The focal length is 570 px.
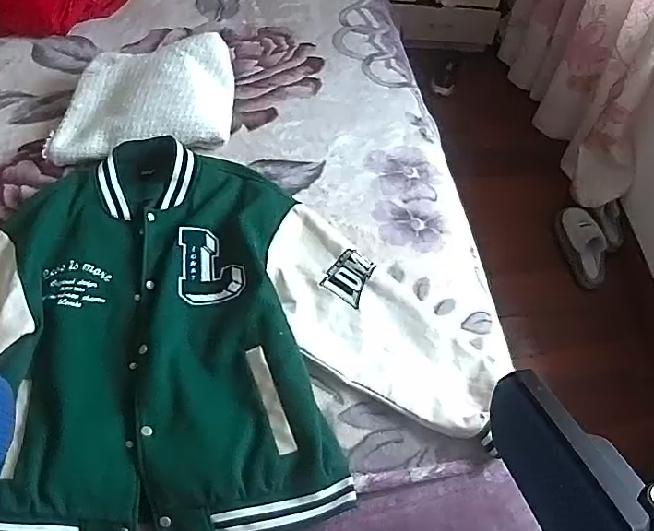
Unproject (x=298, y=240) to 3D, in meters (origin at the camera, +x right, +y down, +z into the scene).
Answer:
(-0.046, -0.041, 0.919)

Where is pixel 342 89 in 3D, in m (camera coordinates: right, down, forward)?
(0.038, -0.368, 1.164)

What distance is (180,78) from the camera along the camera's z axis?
1019 mm

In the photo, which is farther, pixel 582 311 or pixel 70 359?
pixel 582 311

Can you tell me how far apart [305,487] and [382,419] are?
0.503 ft

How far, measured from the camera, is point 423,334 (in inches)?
33.73

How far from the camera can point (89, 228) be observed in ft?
2.87

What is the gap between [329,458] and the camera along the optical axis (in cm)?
70.8

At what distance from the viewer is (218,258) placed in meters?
0.86

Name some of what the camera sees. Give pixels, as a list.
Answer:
- green varsity jacket (157, 324)

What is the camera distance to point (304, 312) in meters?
0.86

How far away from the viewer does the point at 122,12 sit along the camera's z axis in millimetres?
1268

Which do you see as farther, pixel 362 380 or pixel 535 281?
pixel 535 281

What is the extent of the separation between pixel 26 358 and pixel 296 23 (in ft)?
3.23

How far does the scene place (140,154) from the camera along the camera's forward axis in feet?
3.12

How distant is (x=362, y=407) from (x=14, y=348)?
0.51 metres

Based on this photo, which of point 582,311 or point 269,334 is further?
point 582,311

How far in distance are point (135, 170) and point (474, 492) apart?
0.76 m
